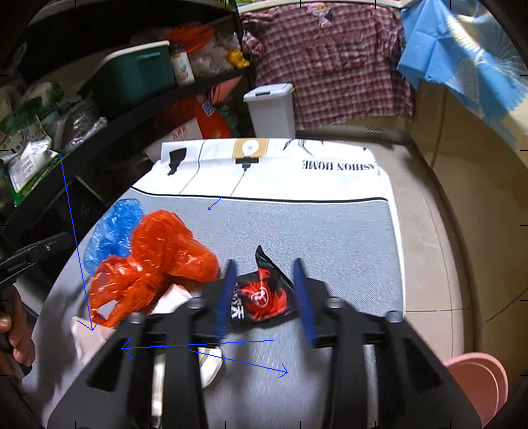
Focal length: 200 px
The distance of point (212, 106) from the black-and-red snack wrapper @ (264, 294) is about 80.4 cm.
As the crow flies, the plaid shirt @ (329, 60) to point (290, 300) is 100.5 cm.
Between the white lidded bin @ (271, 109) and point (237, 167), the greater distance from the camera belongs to the white lidded bin @ (271, 109).
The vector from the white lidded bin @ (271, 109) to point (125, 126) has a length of 61.6 cm.
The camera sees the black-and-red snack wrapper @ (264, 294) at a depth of 14.4 cm.
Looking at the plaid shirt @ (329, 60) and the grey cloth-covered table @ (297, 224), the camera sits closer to the grey cloth-covered table.
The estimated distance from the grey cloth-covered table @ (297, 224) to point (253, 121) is 76.8 cm.
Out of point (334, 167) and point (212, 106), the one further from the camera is point (212, 106).
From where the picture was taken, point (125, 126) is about 33.0 cm away.
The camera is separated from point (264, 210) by 24.2 cm.
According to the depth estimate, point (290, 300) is 14.7 cm from the camera.
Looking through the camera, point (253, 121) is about 84.0 cm away.
